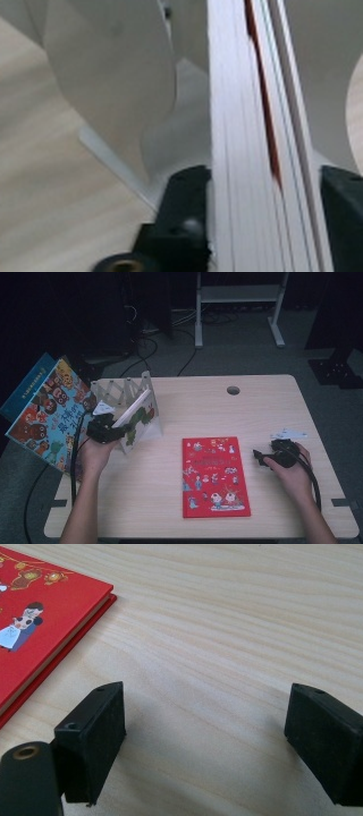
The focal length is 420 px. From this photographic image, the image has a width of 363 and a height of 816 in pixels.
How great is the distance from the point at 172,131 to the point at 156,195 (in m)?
0.040

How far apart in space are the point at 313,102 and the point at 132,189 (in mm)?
98

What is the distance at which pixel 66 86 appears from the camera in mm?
207

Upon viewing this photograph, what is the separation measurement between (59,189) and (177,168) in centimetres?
6.0

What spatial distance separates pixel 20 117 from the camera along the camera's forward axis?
249 millimetres

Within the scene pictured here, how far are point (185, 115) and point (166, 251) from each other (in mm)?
170

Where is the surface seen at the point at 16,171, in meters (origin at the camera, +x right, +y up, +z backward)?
(-0.084, -0.019, -0.225)

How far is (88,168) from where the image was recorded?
224 millimetres

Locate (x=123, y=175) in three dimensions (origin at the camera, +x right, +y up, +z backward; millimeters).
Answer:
(-29, -21, -219)

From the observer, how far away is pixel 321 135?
201mm

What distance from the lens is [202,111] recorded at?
0.239 m

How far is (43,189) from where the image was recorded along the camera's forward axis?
21.8cm

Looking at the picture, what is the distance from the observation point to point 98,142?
0.234m

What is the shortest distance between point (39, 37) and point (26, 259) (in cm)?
9.8

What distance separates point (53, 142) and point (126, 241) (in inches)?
2.92

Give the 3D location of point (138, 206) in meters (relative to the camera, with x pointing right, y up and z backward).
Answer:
(-0.020, -0.035, -0.208)

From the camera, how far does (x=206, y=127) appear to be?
23.3cm

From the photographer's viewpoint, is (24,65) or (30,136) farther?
(24,65)

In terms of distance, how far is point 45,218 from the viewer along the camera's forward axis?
8.14 inches
